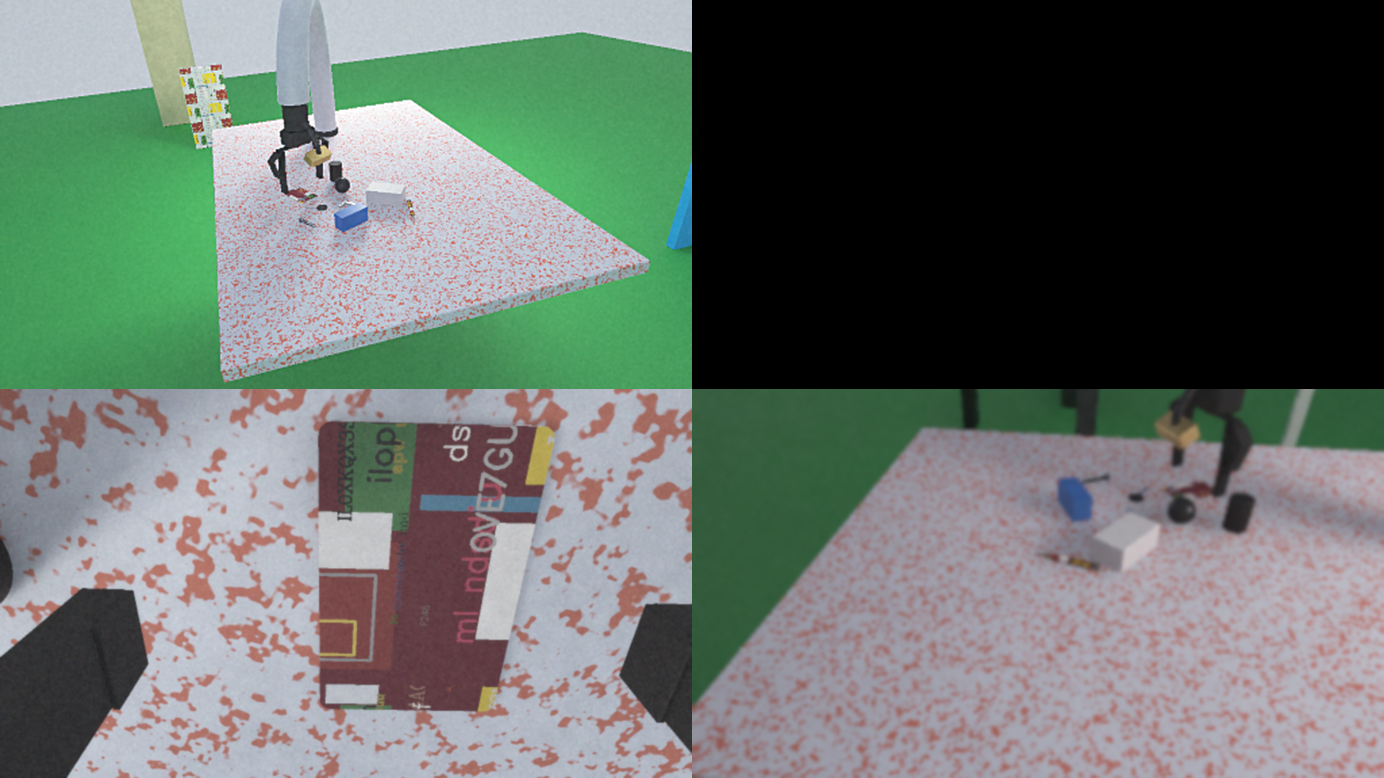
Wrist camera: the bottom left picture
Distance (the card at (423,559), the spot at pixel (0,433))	104 millimeters
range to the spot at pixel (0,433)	107 millimeters
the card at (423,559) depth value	121 millimeters
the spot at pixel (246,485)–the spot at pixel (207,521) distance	14 millimeters
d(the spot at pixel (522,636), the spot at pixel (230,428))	96 millimeters
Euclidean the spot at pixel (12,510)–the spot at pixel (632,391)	148 millimeters
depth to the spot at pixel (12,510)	116 millimeters
